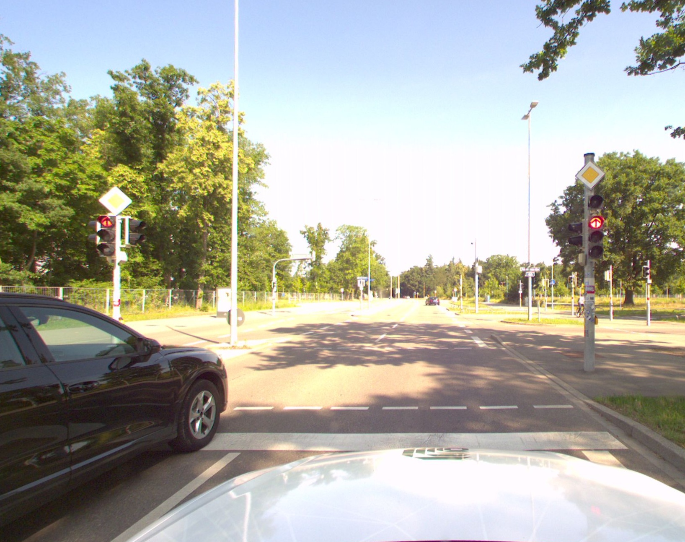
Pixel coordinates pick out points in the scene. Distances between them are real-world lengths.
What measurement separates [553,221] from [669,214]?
1385 cm

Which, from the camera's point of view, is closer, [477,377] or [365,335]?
[477,377]

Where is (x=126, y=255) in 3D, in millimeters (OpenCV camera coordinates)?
(-16707, -1110, 37400)

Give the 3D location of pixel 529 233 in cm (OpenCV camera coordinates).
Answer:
(1078, -215, 2183)

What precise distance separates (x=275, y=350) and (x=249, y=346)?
98 cm

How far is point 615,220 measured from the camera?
40957mm

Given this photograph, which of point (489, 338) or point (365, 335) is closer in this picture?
point (489, 338)

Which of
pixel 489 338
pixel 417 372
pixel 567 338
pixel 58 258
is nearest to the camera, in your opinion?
pixel 417 372

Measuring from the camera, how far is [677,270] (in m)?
38.5

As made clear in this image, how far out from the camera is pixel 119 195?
9547 mm

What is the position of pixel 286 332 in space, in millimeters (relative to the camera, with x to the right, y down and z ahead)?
(-2302, 2735, 18945)

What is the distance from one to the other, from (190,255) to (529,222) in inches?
1372

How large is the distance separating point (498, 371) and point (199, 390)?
5.45 meters

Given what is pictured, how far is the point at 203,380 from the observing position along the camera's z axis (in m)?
4.59

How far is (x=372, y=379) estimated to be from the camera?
7.46 metres

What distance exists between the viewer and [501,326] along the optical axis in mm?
19063

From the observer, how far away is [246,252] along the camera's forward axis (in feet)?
190

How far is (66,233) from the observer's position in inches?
1311

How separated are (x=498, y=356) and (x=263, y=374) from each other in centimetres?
538

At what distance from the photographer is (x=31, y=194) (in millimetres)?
28459

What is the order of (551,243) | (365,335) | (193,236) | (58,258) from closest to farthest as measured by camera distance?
1. (365,335)
2. (58,258)
3. (193,236)
4. (551,243)

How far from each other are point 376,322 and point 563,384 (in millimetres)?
18241

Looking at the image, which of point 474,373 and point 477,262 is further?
point 477,262
